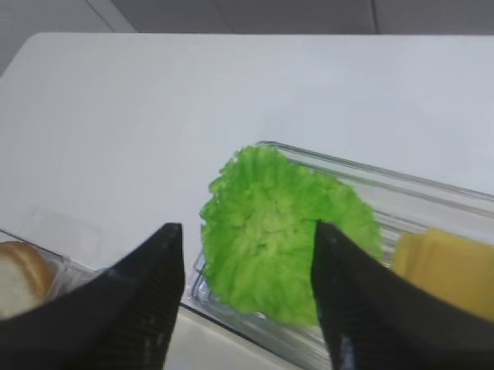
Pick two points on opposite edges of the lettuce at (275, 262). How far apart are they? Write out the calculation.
Real size ≈ 11.8 cm
Edge pixels: (252, 312), (319, 171)
Size in pixels = √((319 - 252)² + (312 - 171)²) = 156 px
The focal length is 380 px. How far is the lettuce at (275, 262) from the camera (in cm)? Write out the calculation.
Depth = focal length · real size / size in pixels = 380 · 11.8 / 156 = 28.7 cm
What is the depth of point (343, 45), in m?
0.41
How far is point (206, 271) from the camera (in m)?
0.25
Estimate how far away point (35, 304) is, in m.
0.37
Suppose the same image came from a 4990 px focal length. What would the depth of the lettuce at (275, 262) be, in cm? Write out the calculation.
Depth = focal length · real size / size in pixels = 4990 · 11.8 / 156 = 377.4 cm
